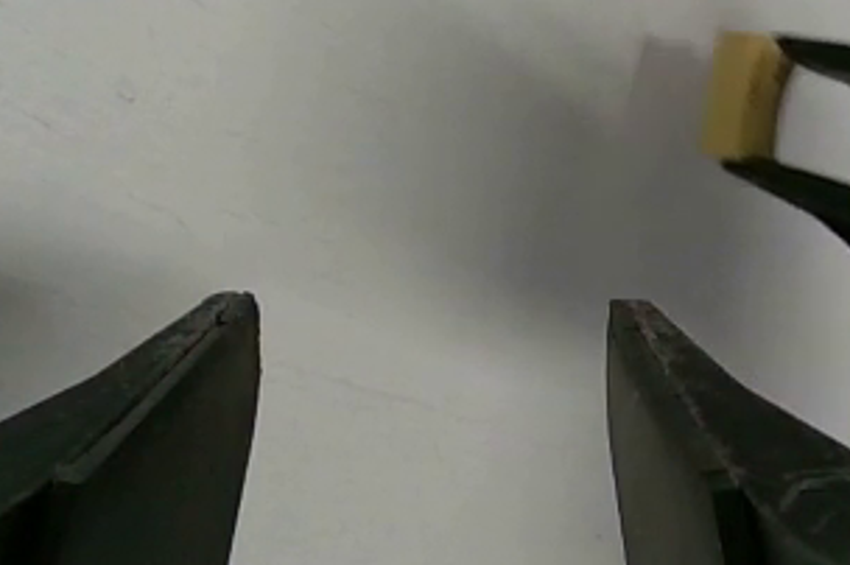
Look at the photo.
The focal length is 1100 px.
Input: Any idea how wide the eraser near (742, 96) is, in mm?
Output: Roughly 18mm.
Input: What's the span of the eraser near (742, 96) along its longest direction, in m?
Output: Roughly 0.032m.
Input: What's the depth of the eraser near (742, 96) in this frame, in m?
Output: Roughly 0.276m.
